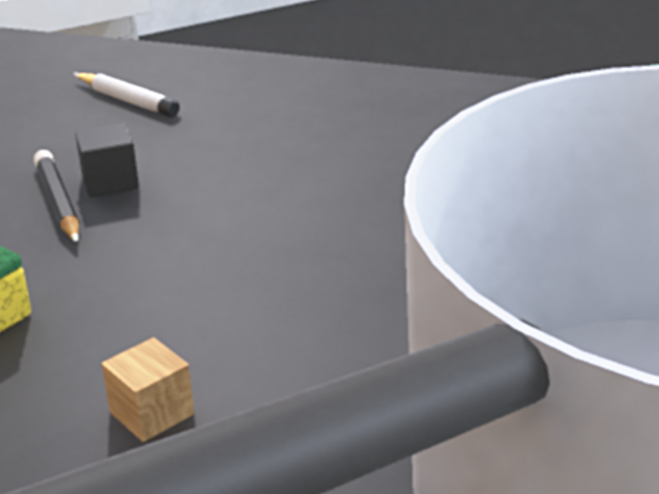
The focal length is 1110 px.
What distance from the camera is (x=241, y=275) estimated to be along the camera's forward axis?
516mm

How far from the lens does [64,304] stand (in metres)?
0.50

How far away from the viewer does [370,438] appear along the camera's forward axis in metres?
0.24

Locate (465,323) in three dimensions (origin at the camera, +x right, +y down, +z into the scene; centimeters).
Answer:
(3.6, 2.0, 29.6)

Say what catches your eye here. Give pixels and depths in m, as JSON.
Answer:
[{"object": "pen", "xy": [131, 95], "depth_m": 0.681}, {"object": "block", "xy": [148, 388], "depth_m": 0.410}, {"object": "pencil", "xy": [56, 193], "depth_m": 0.570}, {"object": "cube", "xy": [106, 159], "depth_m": 0.578}]

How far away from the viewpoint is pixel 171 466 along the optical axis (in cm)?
21.1

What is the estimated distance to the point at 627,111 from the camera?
0.42m

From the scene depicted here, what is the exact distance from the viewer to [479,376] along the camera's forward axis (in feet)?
0.86

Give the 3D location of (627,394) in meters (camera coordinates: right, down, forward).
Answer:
(0.069, 0.034, 0.263)

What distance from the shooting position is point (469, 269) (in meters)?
0.42

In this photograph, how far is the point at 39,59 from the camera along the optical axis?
2.496 feet
